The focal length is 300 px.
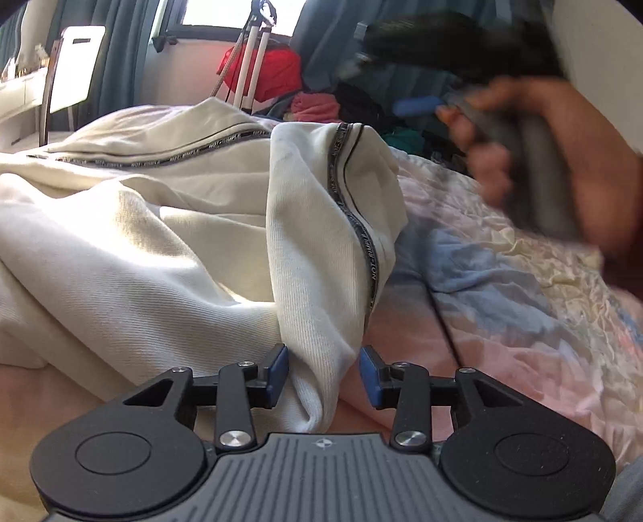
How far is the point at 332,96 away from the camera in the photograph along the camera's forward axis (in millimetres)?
1397

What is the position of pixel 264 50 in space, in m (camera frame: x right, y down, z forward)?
(-0.263, -1.010, 1.023)

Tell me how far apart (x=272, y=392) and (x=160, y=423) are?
1.75 inches

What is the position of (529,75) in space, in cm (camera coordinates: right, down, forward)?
(11.5, -11.4, 10.8)

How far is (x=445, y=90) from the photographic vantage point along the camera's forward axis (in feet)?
4.897

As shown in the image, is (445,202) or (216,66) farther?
(216,66)

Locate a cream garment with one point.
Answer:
(161, 241)

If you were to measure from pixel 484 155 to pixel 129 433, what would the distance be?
7.82 inches

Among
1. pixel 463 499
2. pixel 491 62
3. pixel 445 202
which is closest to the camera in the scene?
pixel 463 499

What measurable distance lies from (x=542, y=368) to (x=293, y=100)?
1.518 metres

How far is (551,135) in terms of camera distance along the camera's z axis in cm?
11.2

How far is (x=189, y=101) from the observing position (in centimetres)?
139.7

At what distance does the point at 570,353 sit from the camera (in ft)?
0.948

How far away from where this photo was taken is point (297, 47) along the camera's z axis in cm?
123.3

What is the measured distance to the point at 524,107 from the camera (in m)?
0.119

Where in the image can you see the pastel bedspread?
(523, 301)

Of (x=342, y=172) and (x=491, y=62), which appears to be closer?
(x=491, y=62)

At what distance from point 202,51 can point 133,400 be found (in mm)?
1860

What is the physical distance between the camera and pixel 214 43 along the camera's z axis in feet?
3.985
